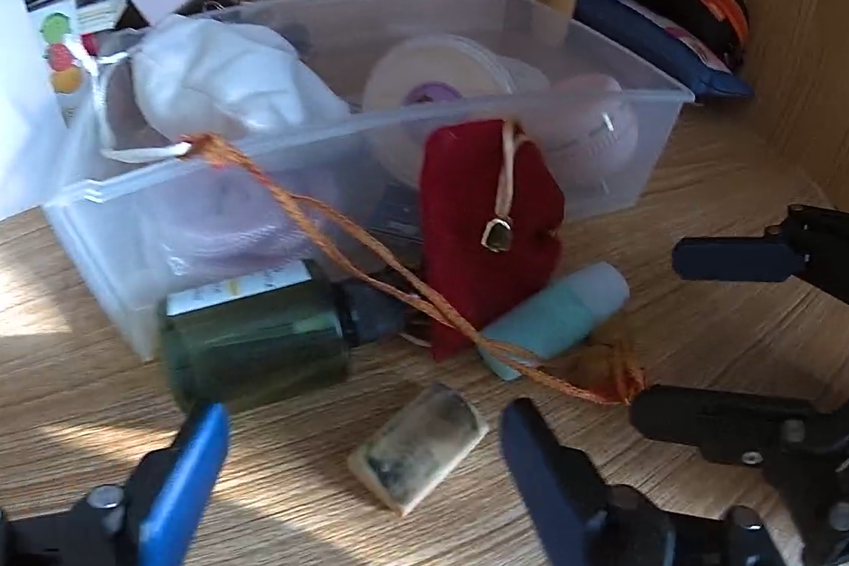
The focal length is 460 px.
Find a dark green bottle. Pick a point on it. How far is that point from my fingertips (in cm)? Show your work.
Where the fingertips would meet: pixel (362, 405), depth ≈ 13.1 cm
Dark green bottle: pixel (263, 338), depth ≈ 12.2 cm
Forward = object depth - fingertip depth = 12.2 - 13.1 = -0.9 cm
Right of the fingertips ≈ -2.7 cm
Down from the fingertips ≈ -2.1 cm
Straight-line distance = sqrt(forward^2 + right^2 + down^2) = sqrt((-0.9)^2 + (-2.7)^2 + (-2.1)^2) = 3.5 cm
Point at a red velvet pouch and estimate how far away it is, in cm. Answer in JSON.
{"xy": [481, 281], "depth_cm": 14.1}
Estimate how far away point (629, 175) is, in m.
0.19
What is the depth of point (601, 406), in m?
0.14
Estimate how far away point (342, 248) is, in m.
0.16
